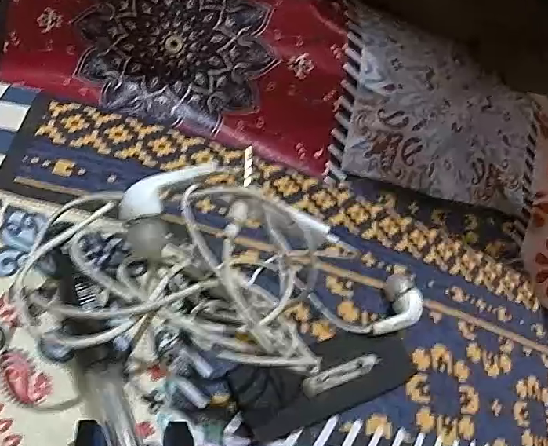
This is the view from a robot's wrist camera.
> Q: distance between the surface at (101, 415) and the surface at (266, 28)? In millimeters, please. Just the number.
231
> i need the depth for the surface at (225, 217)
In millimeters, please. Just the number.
176
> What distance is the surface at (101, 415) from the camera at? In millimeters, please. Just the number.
114
